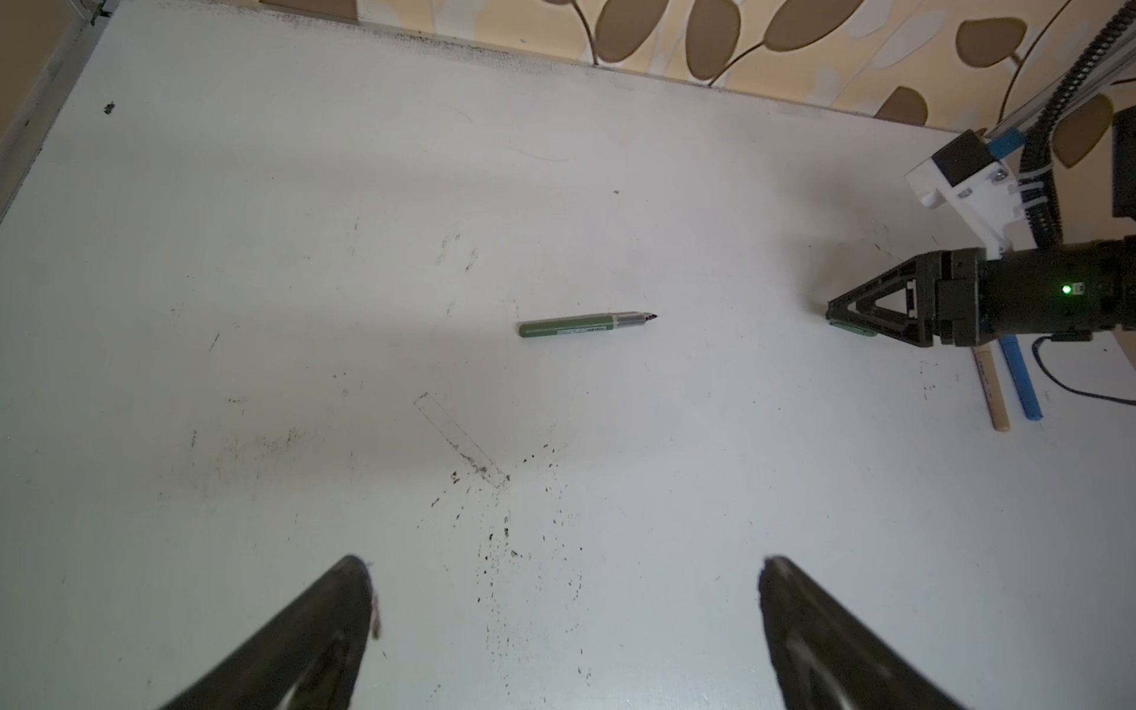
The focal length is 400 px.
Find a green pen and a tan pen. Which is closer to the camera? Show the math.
Green pen: pixel (605, 321), depth ≈ 33.7 cm
Tan pen: pixel (991, 397), depth ≈ 40.2 cm
Comparison: 33.7 < 40.2
Answer: green pen
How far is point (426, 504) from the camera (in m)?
0.27
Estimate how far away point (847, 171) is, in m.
0.50
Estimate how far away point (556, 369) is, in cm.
31.9
